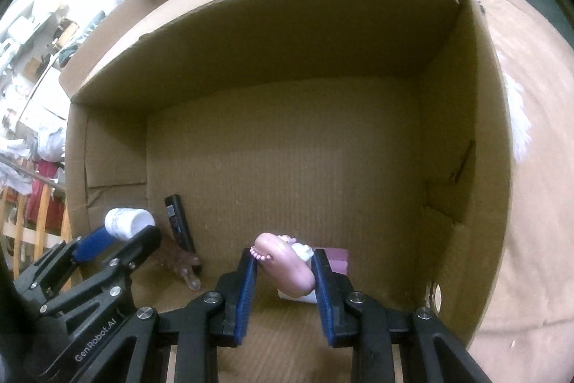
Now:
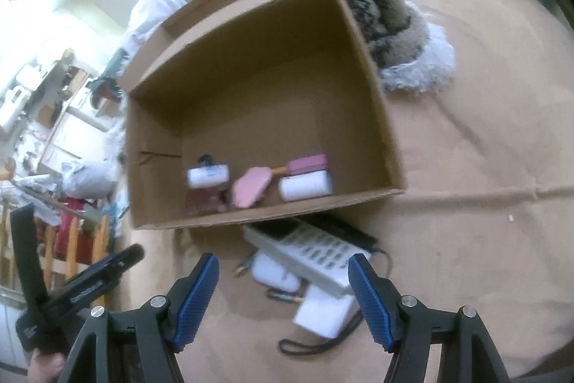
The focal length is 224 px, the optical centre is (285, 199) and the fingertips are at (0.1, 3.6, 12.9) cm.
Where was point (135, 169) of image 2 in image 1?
[78, 208]
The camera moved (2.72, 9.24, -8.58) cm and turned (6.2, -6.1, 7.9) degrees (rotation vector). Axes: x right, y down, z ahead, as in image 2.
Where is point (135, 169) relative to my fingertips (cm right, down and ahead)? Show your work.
Same point in image 1: (78, 208)
Lens distortion: too large to triangulate
Estimated depth ≈ 23.9 cm
Right of the camera ≈ -19.2 cm
Down from the camera ≈ -3.8 cm
From the fingertips = (right, down, depth) − fingertips = (-19.2, -3.8, 23.9) − (0.1, 3.6, 12.9) = (-19.3, -7.4, 11.0) cm
Would closing now pinch that exact spot? no
